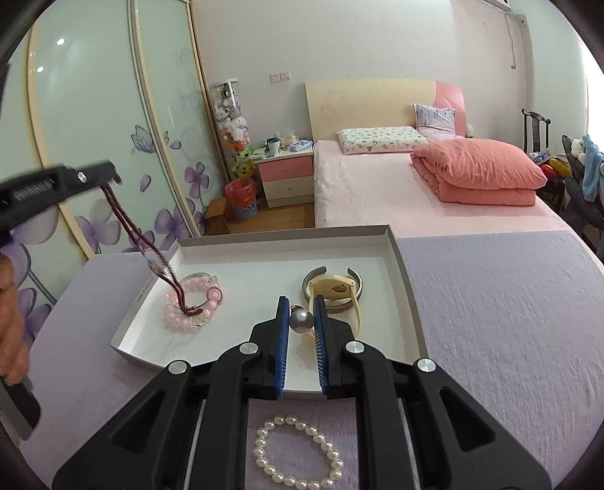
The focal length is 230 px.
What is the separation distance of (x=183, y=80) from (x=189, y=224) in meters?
1.178

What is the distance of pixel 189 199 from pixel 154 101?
763 mm

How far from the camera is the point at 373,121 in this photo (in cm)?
172.8

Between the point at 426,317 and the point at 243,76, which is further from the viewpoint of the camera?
the point at 243,76

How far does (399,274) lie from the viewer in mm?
242

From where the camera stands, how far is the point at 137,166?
100.9 centimetres

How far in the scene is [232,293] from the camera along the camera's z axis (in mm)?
279

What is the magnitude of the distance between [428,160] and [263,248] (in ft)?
3.966

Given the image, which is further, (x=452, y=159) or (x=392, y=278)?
(x=452, y=159)

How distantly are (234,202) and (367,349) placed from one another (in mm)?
1883

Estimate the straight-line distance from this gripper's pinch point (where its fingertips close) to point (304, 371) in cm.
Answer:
9.7

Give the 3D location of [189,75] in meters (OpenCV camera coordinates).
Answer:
(-0.931, -1.406, 1.383)

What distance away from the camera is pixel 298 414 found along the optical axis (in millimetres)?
156

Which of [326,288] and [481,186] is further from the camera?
[481,186]

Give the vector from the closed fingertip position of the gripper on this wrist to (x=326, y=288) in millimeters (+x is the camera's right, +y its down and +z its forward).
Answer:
(24, 7, 99)

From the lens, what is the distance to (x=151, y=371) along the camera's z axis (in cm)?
19.4

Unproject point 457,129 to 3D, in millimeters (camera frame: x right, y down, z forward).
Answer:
(1438, -1072, 1602)

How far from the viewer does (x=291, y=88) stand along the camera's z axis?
167.0 centimetres

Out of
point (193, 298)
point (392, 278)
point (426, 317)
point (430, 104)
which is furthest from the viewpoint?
point (430, 104)

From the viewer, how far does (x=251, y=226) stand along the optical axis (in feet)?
5.909

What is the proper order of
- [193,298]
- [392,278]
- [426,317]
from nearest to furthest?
[426,317]
[392,278]
[193,298]

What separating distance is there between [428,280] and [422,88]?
2090 mm

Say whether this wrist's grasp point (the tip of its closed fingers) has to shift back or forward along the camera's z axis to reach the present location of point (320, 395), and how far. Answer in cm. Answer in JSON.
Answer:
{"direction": "forward", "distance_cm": 1.9}

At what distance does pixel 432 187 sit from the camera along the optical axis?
3.371ft

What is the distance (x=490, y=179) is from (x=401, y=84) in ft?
4.300

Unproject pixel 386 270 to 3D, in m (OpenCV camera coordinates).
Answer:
(0.103, 0.030, 0.270)

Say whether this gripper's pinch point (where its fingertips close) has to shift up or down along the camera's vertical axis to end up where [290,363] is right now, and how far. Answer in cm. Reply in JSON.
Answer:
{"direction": "down", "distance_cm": 7.3}
